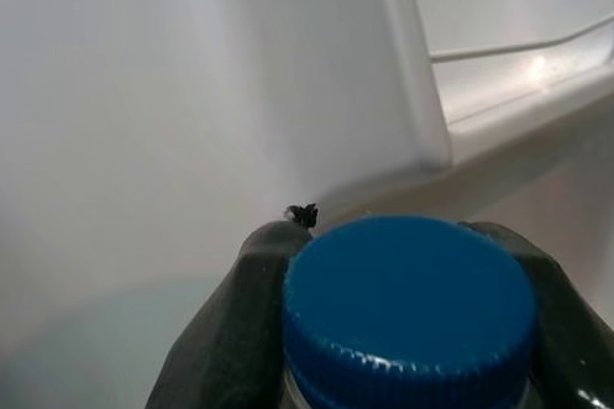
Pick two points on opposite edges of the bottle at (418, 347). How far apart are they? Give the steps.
True size: about 2.9 cm
Edges: (284, 347), (531, 347)
Size in pixels = 531 - 284 = 247 px
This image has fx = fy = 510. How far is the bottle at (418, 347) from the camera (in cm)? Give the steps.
Depth = focal length * true size / size in pixels = 510 * 2.9 / 247 = 6.0 cm
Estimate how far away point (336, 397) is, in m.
0.06
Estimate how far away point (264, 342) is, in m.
0.06
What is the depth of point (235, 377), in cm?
5.8
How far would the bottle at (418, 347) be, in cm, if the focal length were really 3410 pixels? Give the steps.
Depth = focal length * true size / size in pixels = 3410 * 2.9 / 247 = 40.0 cm
